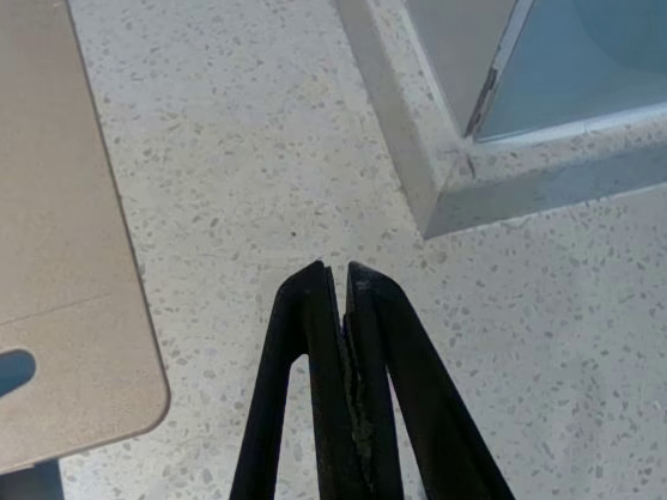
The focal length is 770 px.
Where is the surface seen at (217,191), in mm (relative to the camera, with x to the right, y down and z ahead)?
(-54, -26, 349)

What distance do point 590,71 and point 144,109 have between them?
0.646 ft

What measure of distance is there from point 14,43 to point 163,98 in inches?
3.18

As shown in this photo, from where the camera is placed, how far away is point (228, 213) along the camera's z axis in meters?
0.344

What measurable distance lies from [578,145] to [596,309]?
0.229ft

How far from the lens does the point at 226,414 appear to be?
0.306 meters

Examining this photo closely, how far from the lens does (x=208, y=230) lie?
13.40 inches

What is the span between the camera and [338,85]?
14.79 inches

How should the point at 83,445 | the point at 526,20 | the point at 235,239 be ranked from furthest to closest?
the point at 235,239
the point at 83,445
the point at 526,20

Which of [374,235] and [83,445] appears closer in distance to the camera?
[83,445]

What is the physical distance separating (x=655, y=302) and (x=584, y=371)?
0.046m

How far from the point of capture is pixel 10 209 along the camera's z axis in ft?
1.107

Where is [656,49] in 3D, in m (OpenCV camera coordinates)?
(0.114, -0.071, 0.290)

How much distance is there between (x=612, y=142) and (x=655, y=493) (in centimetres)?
13.9

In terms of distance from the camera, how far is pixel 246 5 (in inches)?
15.50

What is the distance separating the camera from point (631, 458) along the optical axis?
12.11 inches

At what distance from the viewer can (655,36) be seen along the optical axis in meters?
0.284

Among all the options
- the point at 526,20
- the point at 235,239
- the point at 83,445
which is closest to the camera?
the point at 526,20

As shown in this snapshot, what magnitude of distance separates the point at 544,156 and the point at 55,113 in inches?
8.68

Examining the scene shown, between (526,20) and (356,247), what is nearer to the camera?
(526,20)

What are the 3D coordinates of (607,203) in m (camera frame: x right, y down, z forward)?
(0.121, -0.020, 0.356)

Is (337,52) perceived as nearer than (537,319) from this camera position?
No

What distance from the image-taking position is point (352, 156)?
0.360m
